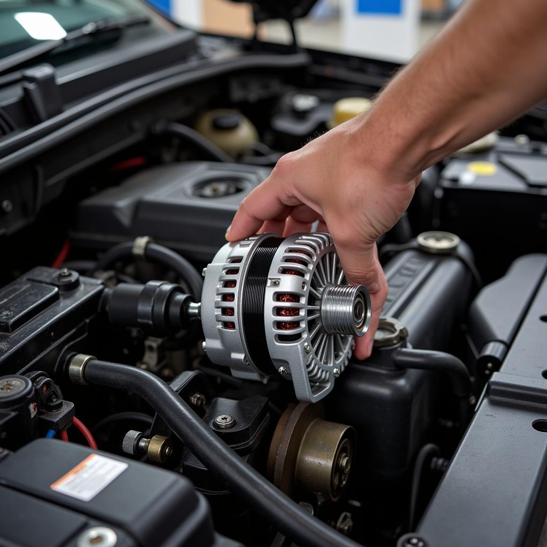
Pick the farther one: the yellow reservoir cap near (348, 109) or the coolant hose near (157, 257). Answer: the yellow reservoir cap
Which of these two is further from the camera: the silver alternator housing, the red wire near (129, 163)? Answer: the red wire
the silver alternator housing broader than 300 millimeters
True or false? Answer: false
